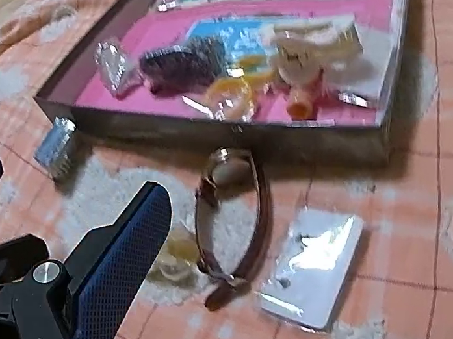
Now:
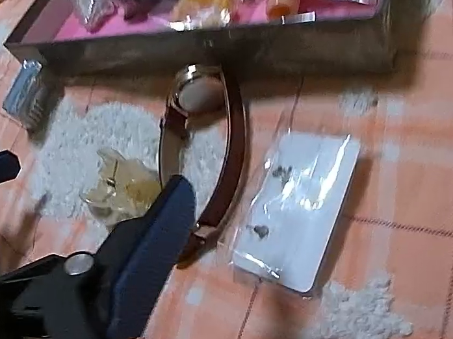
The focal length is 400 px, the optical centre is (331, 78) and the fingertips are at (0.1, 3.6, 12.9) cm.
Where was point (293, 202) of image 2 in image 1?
[311, 262]
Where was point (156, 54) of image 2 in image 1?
[189, 134]
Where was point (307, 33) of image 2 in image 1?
[324, 133]
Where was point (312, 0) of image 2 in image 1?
[324, 100]
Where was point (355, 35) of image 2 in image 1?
[362, 138]
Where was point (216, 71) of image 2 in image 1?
[246, 155]
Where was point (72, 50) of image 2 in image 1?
[104, 116]
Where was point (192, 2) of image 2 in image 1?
[221, 91]
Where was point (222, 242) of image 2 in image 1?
[251, 291]
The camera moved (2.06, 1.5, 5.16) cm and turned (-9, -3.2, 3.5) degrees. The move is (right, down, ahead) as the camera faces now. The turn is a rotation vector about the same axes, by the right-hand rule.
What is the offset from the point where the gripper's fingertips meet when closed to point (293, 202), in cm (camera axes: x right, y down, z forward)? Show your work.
In image 1: (311, 262)
Lens distortion: large, but it mostly cancels out here
Without the rotation = (311, 262) rotated by (9, 3.2, -3.5) degrees = (343, 191)
Parallax in x = 343 − 293 = 50 px
Pixels from centre = 343 − 331 = 12 px
Depth = (focal length × move right − pixels from centre × move ahead) ÷ parallax = (400 × 2.06 − 12 × 5.16) ÷ 50 = (824 − 61.92) ÷ 50 = 762.08 ÷ 50 = 15.2 cm
Right of the camera ≈ -1.5 cm
Down from the camera ≈ 4.9 cm
Offset = (right, down, depth) − fingertips = (-1.5, 4.9, 15.2) − (0.1, 3.6, 12.9) = (-1.6, 1.3, 2.3) cm
Is that point where the fingertips would close? no
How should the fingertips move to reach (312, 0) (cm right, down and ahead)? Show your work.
In image 1: (324, 100)
Lens distortion: small
Without the rotation = (324, 100) rotated by (9, 3.2, -3.5) degrees = (346, 37)
Parallax in y = 37 − 0 = 37 px
Pixels from centre = 37 − 78 = -41 px
Depth = (focal length × move down − pixels from centre × move ahead) ÷ parallax = (400 × 1.5 − (-41) × 5.16) ÷ 37 = (600 − (-211.56)) ÷ 37 = 811.56 ÷ 37 = 21.9 cm
Right of the camera = (x − centre x) × depth ÷ focal length = (312 − 331) × 21.9 ÷ 400 = -1.0 cm
Down from the camera = (y − centre y) × depth ÷ focal length = (0 − 78) × 21.9 ÷ 400 = -4.3 cm
Offset = (right, down, depth) − fingertips = (-1.0, -4.3, 21.9) − (0.1, 3.6, 12.9) = (-1.1, -7.9, 9.0) cm
Is that point where the fingertips would close? no
